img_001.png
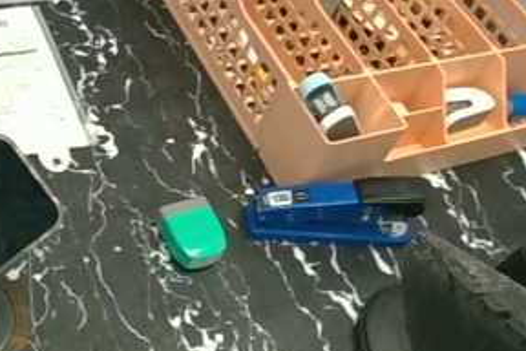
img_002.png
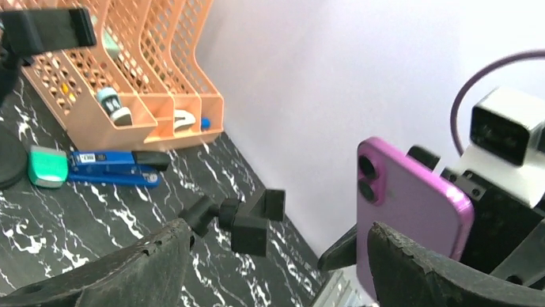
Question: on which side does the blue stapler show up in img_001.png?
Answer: right

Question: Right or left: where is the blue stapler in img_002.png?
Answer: left

